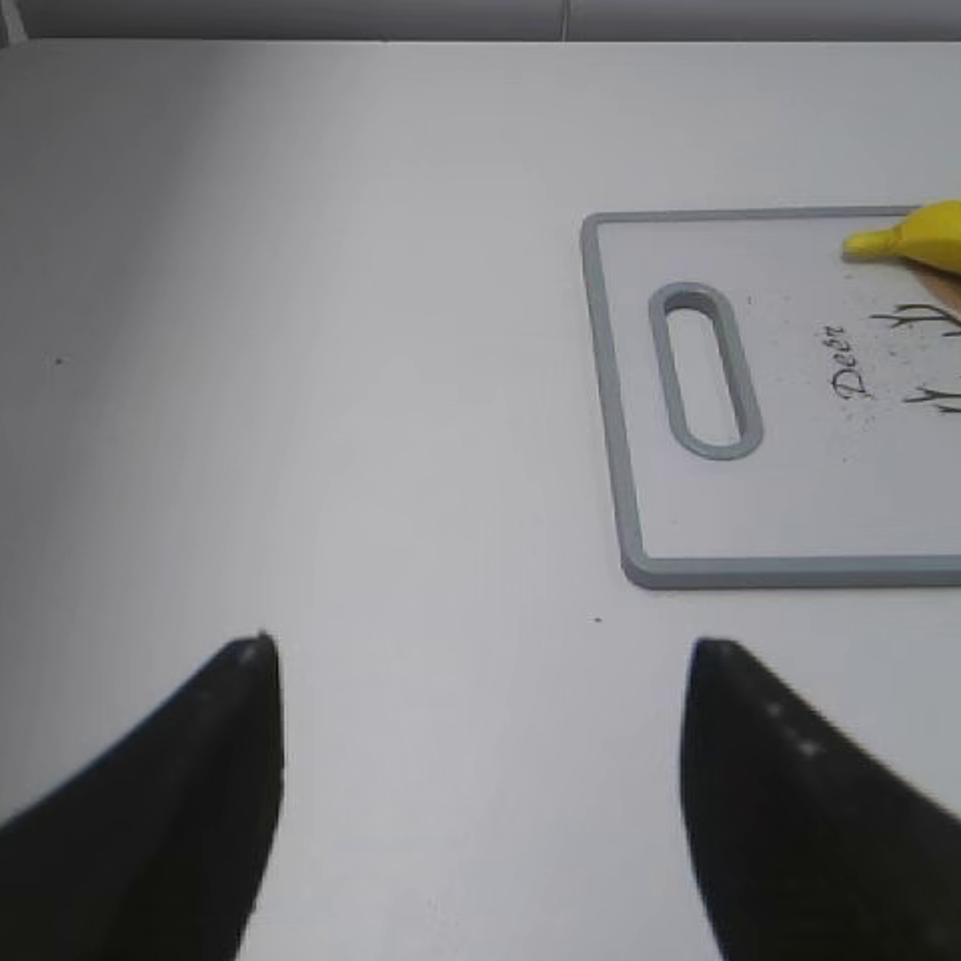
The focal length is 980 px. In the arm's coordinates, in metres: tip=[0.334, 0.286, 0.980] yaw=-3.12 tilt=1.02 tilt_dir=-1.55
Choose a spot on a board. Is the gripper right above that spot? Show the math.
Board: pixel (637, 403)
Where the gripper would land: below the picture
Offset right in the picture ≈ 0.076 m
Offset up in the picture ≈ 0.241 m
Picture right, in the arm's axes = (cos(yaw), sin(yaw)) = (cos(-3.12), sin(-3.12)) = (-1.000, -0.022)
Picture up, in the arm's axes = (-sin(yaw), cos(yaw)) = (0.022, -1.000)
Move = offset right × picture right + offset up × picture up = 0.076 × (-1.000, -0.022) + 0.241 × (0.022, -1.000) = (-0.071, -0.243) m
Goal = tip + move = (0.334, 0.286) + (-0.071, -0.243) = (0.263, 0.043) m
Length of the move = √((-0.071)² + (-0.243)²) = 0.253 m
Lined up (within 0.02 m)? 0.253 ≥ 0.02, so no
